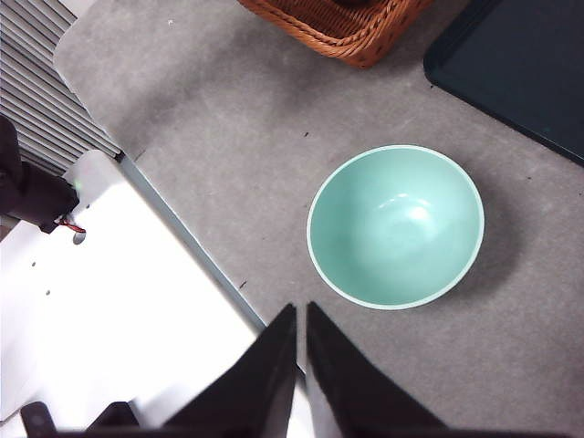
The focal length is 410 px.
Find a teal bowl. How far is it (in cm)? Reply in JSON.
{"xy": [396, 216], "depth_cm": 33.7}
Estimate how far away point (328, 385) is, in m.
0.081
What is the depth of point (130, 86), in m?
0.540
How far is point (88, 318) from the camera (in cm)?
42.6
